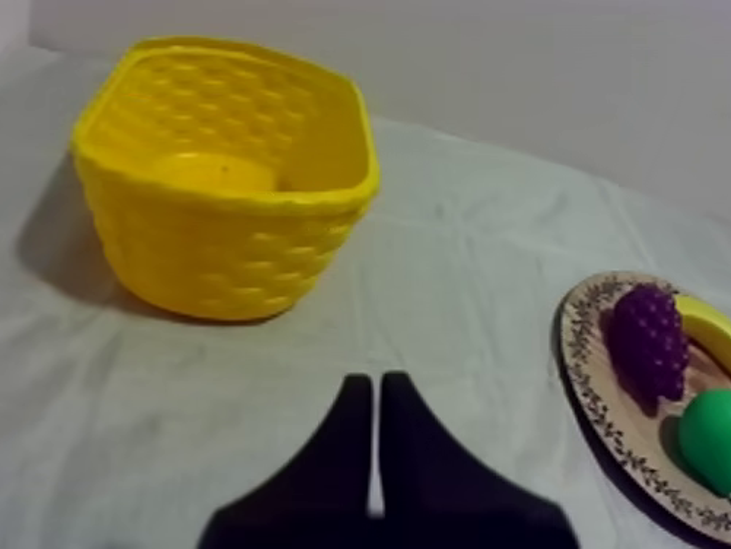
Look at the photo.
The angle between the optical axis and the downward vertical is 51°.
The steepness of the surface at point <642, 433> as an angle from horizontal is 10°.
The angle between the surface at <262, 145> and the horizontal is 76°.
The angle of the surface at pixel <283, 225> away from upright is 9°.
